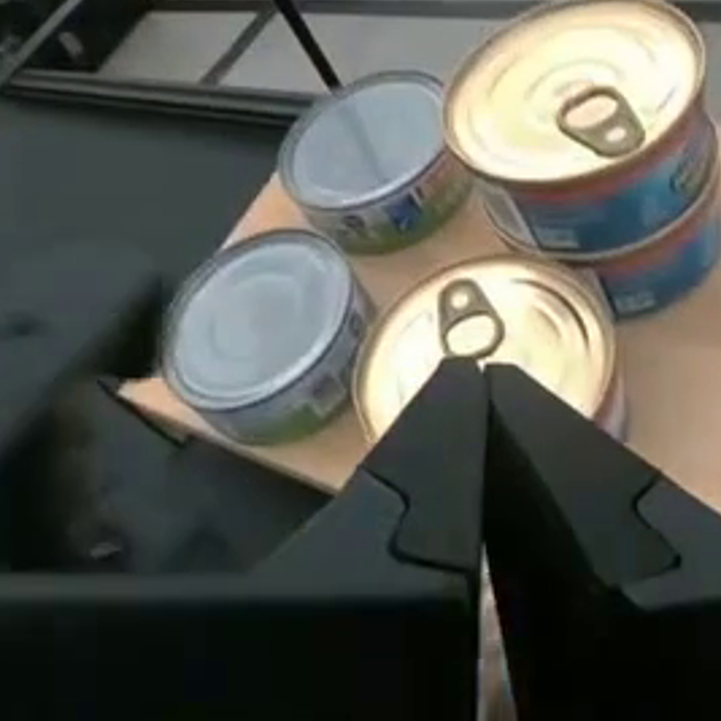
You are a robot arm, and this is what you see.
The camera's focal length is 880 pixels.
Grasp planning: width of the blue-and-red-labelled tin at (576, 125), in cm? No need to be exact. 8 centimetres
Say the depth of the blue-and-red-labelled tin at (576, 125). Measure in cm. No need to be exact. 27 centimetres
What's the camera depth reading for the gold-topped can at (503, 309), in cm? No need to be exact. 29 centimetres
